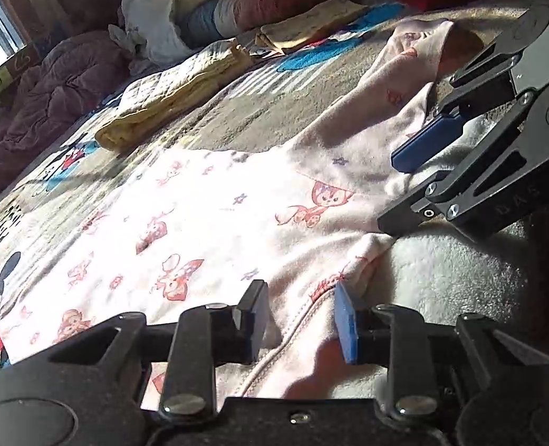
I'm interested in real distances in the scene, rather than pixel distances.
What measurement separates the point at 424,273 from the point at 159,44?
114.0 cm

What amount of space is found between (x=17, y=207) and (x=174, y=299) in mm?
748

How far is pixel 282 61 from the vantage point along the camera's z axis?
530 millimetres

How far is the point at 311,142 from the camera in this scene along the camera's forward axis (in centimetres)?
28.6

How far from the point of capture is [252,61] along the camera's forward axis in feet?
1.952

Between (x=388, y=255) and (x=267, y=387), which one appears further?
(x=388, y=255)

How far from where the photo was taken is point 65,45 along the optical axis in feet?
4.405

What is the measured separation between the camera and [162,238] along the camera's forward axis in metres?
0.303

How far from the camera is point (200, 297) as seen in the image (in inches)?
9.05

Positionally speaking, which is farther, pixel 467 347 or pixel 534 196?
pixel 534 196

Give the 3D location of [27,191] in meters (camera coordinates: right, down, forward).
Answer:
(-0.618, -0.068, 0.838)

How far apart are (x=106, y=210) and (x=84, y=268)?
101mm

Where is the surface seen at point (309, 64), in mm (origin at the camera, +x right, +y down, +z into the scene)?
(41, -193, 451)

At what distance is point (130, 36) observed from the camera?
49.35 inches

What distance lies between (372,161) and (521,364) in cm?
19.9

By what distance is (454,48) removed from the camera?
0.311 meters

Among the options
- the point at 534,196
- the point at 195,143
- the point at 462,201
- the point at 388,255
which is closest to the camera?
the point at 534,196

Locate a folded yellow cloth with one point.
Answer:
(174,96)
